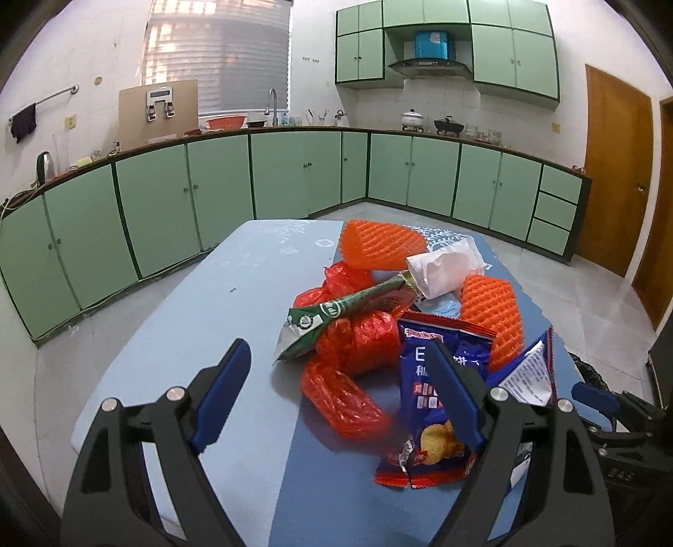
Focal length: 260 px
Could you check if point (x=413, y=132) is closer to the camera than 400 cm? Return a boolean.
True
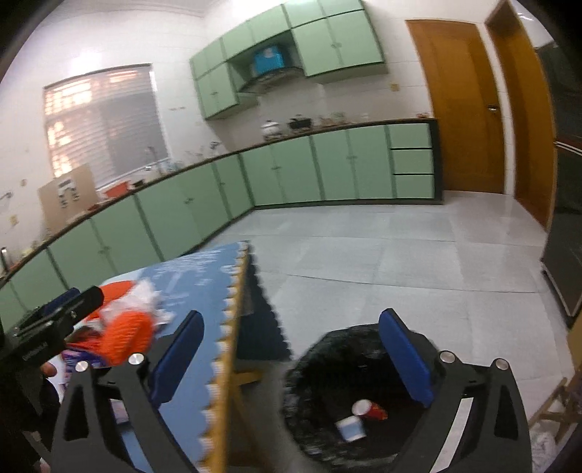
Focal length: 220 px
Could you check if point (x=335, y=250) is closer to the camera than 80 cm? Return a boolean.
False
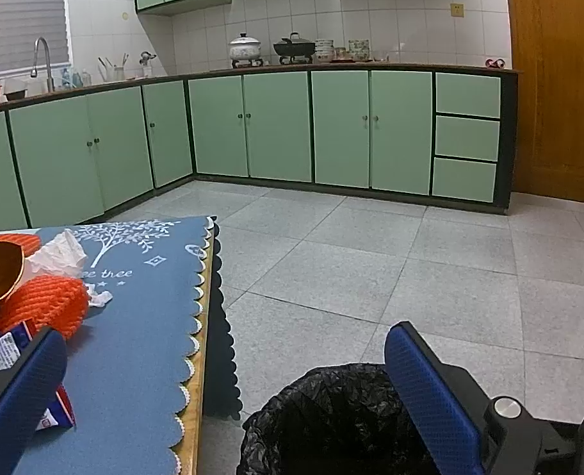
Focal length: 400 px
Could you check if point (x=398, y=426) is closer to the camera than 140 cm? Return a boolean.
True
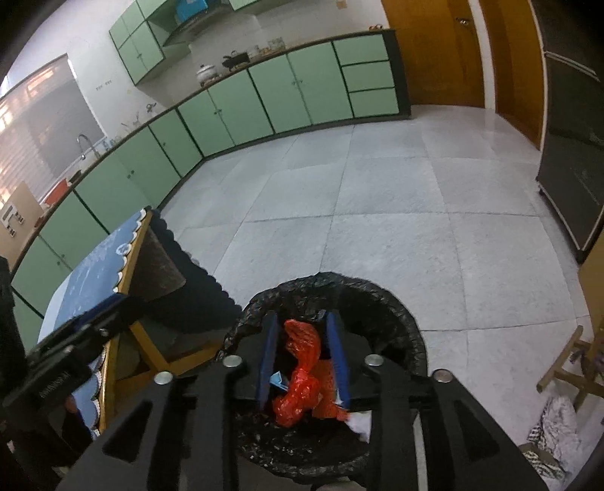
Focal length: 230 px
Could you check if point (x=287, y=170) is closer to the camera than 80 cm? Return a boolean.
False
